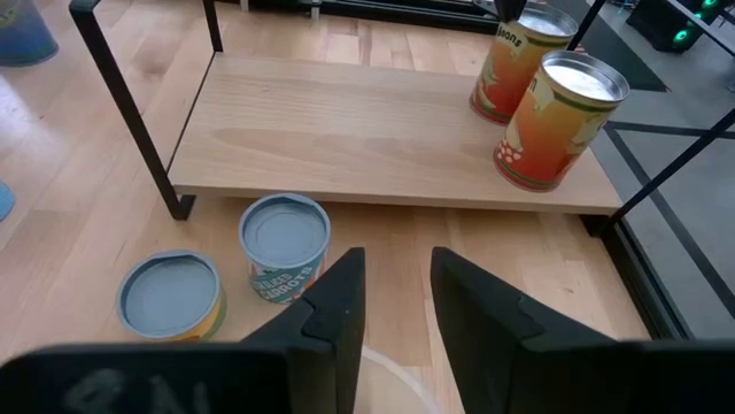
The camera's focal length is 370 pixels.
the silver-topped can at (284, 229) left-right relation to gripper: left
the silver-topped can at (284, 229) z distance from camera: 27.1 centimetres
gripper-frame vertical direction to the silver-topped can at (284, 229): down
